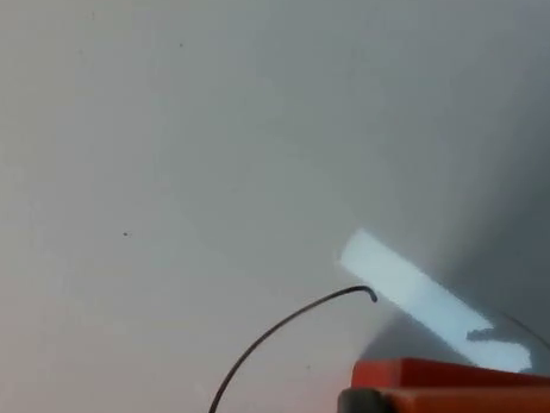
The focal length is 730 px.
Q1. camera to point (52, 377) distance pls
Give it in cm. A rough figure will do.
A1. Approximately 20cm.

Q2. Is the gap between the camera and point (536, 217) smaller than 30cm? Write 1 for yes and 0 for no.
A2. 1

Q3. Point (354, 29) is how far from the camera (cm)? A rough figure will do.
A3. Approximately 23cm.

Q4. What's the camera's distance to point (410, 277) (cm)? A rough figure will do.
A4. Approximately 21cm.

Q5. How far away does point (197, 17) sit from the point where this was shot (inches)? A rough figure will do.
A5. Approximately 9in.

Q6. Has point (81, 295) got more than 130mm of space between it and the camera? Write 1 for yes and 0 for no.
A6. 1

